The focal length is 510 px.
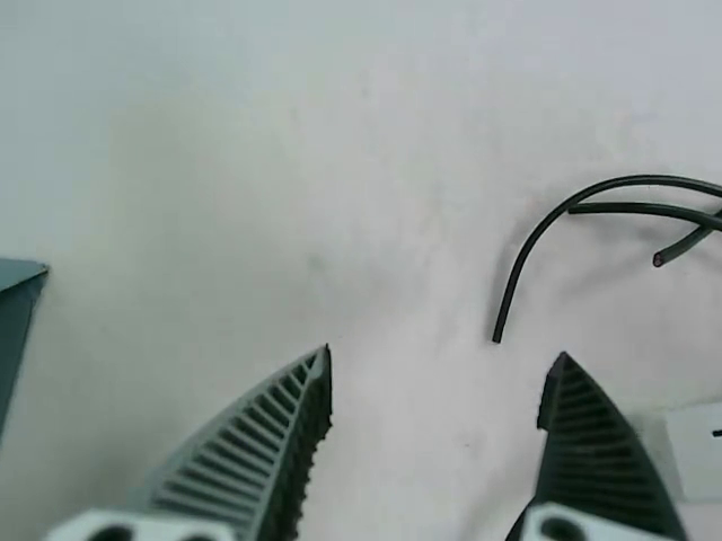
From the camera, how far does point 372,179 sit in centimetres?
20.4

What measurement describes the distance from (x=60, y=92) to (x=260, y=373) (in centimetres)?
15.5

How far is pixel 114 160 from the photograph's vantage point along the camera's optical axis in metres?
0.215

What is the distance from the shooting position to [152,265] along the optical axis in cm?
20.2

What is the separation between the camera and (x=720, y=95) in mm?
203

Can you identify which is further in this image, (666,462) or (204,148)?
(204,148)

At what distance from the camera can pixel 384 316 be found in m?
0.190

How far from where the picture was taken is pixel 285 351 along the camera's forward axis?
18.9 centimetres

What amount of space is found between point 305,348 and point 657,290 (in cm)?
13.0

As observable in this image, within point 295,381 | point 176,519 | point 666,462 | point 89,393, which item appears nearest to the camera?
point 176,519

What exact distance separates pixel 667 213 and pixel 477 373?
0.092m

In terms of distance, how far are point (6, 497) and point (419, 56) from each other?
0.234m

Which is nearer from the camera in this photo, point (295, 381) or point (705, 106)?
point (295, 381)

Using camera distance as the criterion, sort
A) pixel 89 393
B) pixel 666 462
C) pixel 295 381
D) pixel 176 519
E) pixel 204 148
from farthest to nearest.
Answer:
pixel 204 148
pixel 89 393
pixel 666 462
pixel 295 381
pixel 176 519

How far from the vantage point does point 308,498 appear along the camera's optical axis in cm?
17.6

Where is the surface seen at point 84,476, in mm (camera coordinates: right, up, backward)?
(-100, -74, -184)

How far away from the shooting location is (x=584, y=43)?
0.213 metres

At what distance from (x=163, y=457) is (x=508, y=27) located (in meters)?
0.219

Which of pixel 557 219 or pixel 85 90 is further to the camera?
pixel 85 90

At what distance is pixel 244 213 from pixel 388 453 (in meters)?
0.107

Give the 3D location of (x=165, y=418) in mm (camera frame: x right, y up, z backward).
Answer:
(-72, -54, -187)

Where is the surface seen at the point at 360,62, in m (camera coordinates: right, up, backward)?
(-0.001, 0.089, -0.218)

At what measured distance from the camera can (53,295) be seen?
20.2 centimetres
